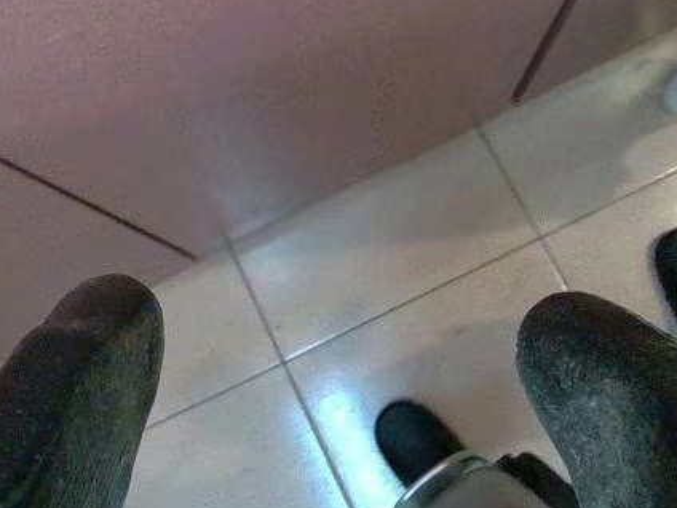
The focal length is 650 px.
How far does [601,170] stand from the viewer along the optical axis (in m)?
0.668

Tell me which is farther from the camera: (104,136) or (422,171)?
(422,171)

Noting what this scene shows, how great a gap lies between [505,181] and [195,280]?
0.340 metres

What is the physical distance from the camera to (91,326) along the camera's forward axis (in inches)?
3.10

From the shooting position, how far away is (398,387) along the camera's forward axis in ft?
2.163

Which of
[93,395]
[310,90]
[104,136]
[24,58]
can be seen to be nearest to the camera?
[93,395]

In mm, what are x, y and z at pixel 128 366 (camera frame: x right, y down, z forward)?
(-28, 15, 85)

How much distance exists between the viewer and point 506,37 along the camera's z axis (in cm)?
48.2

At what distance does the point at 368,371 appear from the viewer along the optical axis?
2.175 feet

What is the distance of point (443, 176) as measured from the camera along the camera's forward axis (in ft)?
2.218

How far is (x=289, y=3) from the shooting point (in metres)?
0.301

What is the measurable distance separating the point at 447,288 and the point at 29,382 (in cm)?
61.5

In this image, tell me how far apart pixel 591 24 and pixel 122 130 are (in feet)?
1.336

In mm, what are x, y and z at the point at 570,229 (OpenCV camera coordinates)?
(232, -25, 664)

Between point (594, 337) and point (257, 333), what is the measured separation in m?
0.604

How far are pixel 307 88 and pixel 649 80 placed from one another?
0.439m

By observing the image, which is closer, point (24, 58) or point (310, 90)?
point (24, 58)

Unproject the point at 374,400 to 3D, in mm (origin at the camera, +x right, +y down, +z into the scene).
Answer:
(35, 149, 660)

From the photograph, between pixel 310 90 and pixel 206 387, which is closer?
pixel 310 90

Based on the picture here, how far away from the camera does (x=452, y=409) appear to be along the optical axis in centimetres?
65.3

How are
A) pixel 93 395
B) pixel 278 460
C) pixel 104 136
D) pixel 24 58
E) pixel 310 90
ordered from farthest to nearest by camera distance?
pixel 278 460
pixel 310 90
pixel 104 136
pixel 24 58
pixel 93 395

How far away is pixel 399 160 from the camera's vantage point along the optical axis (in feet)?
2.181

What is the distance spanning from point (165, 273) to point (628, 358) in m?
0.621
